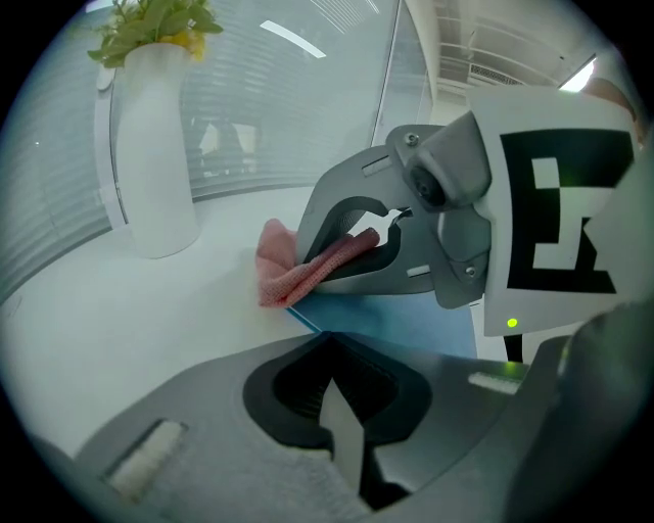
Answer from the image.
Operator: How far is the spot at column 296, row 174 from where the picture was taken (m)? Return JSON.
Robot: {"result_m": 0.525}
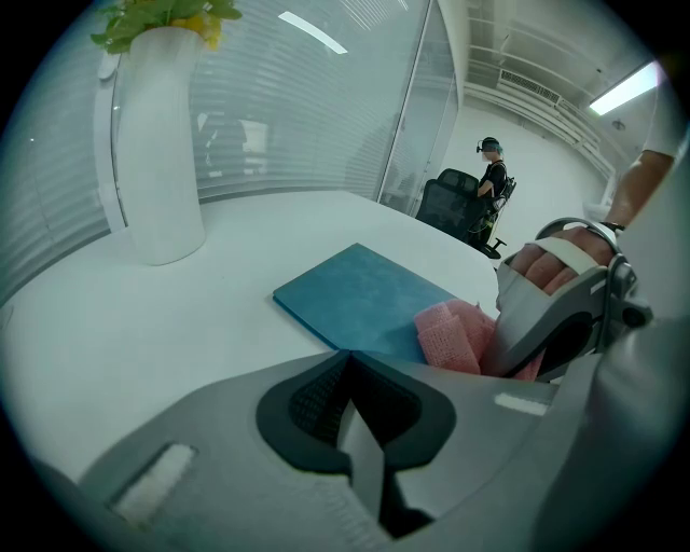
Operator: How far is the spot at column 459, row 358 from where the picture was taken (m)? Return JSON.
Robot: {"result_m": 0.100}
